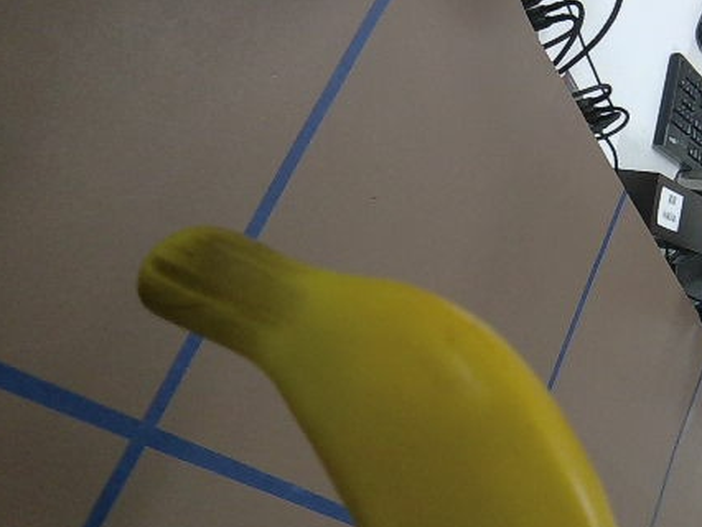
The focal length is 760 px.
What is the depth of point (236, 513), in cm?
44.6
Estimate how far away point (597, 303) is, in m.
0.796
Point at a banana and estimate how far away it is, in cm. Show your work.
Pixel: (430, 452)
Edge pixels: (328, 473), (494, 333)
Apparent span = √((494 - 328)² + (473 - 333)²) = 217 px
True span ≈ 4.6 cm
Depth = focal length · true span / apparent span = 760 · 4.6 / 217 = 16.1 cm
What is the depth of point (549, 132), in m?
0.679
